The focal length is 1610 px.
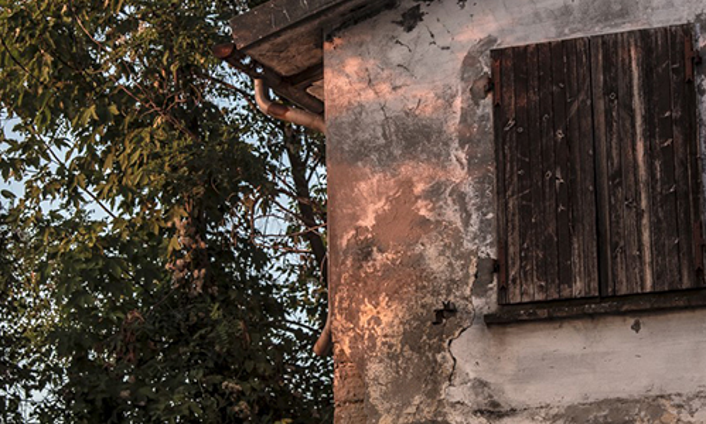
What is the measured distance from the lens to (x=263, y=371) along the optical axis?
1341cm

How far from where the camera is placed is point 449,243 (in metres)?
9.02

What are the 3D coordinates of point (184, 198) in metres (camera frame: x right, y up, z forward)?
(-1.44, 0.12, 13.83)

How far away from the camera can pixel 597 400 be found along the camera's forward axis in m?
8.44

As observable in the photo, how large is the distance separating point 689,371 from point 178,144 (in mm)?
6347

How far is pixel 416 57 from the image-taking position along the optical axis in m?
9.42

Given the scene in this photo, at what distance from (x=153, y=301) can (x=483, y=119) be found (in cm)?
552

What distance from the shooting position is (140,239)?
1396 centimetres

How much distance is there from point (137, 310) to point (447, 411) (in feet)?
17.9

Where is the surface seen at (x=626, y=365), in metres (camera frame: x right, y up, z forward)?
(1.43, -0.81, 8.43)

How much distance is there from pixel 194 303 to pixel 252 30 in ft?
15.1

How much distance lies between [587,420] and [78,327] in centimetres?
629

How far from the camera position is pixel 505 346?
870 centimetres

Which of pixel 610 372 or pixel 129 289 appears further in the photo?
pixel 129 289

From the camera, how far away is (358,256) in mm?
9251

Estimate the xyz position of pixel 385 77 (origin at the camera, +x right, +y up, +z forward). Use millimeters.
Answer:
(191, 794, 9457)

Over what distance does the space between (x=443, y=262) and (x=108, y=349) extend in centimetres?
551

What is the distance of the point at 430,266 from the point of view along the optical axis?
9.03m

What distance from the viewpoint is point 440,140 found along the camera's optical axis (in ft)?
30.2

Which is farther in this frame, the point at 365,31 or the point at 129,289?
the point at 129,289

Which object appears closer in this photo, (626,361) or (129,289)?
(626,361)
